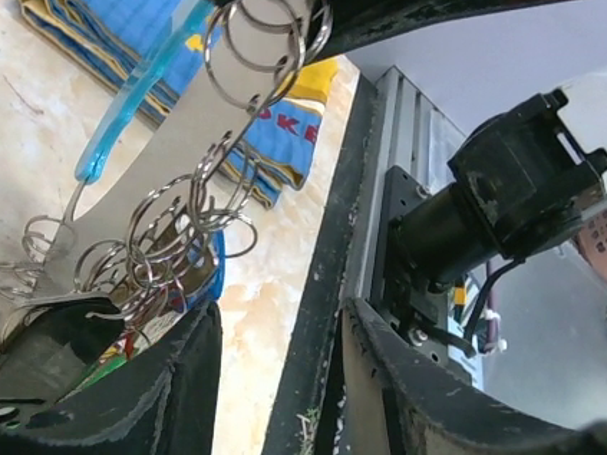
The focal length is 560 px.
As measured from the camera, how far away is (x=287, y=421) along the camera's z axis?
30.3cm

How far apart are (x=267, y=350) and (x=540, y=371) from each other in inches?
12.29

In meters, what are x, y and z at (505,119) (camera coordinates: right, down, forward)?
(0.126, -0.067, 0.355)

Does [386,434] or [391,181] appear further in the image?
[391,181]

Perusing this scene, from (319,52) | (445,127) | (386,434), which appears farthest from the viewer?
(445,127)

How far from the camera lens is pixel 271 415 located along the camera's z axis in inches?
11.72

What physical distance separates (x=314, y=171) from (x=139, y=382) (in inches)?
13.85

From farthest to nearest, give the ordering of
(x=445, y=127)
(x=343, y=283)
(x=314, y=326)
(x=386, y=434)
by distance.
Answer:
(x=445, y=127) → (x=343, y=283) → (x=314, y=326) → (x=386, y=434)

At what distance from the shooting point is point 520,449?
0.140ft

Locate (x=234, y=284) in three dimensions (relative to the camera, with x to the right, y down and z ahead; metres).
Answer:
(-0.038, 0.032, 0.309)

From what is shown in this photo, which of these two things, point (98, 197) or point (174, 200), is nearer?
point (174, 200)

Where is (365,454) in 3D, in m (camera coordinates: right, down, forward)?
(0.012, 0.043, 0.105)

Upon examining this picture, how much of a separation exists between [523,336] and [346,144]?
23.8cm

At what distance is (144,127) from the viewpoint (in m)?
0.325

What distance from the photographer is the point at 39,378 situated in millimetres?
122

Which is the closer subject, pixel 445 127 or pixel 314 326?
pixel 314 326

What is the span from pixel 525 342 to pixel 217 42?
0.475 m

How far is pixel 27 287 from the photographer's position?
0.735 feet

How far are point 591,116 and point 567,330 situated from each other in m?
0.333

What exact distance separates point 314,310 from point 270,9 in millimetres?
277

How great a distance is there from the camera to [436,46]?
658mm

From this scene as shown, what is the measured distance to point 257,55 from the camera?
0.114 m

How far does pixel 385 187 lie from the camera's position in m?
0.490
